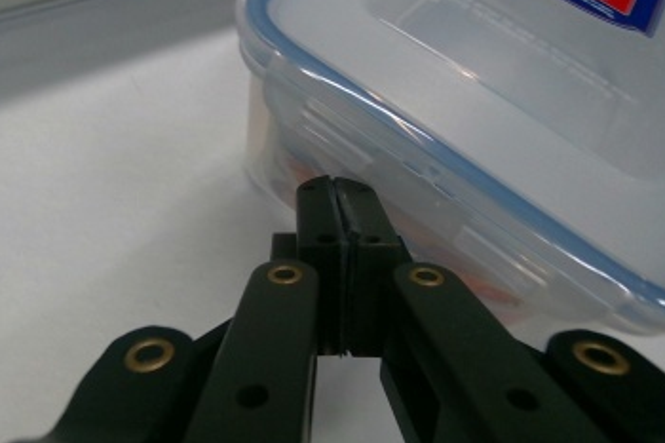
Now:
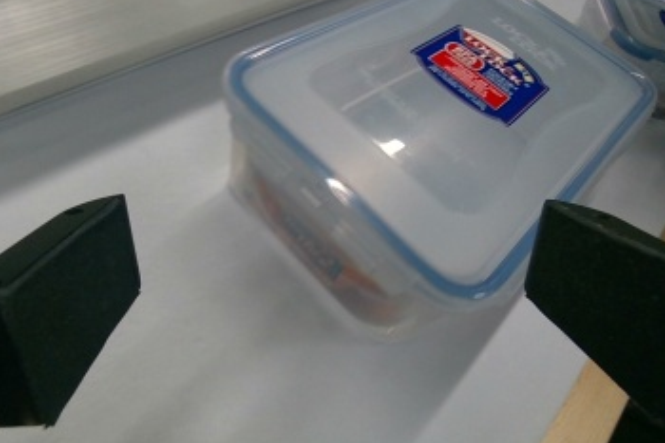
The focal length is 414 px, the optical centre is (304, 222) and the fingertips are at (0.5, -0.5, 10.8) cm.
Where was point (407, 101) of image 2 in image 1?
[501, 12]
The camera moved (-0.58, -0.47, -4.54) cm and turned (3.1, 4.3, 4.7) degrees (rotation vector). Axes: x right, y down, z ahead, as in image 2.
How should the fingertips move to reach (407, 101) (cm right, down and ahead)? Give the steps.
In image 1: (501, 12)
Lens distortion: small
With the camera's turn undone = (501, 12) rotated by (-3.1, -4.3, -4.7) degrees = (444, 32)
Shift in y = 32 − 101 = -69 px
Pixels from centre = 32 − 222 = -190 px
Depth = (focal length × move down − pixels from centre × move ahead) ÷ shift = (414 × (-0.47) − (-190) × (-4.54)) ÷ (-69) = (-194.58 − 862.6) ÷ (-69) = -1057.18 ÷ (-69) = 15.3 cm
Right of the camera = (x − centre x) × depth ÷ focal length = (407 − 304) × 15.3 ÷ 414 = 3.8 cm
Down from the camera = (y − centre y) × depth ÷ focal length = (101 − 222) × 15.3 ÷ 414 = -4.5 cm
Offset = (right, down, depth) − fingertips = (3.8, -4.5, 15.3) − (0.5, -0.5, 10.8) = (3.3, -4.0, 4.5) cm
Is that point where the fingertips would close? no
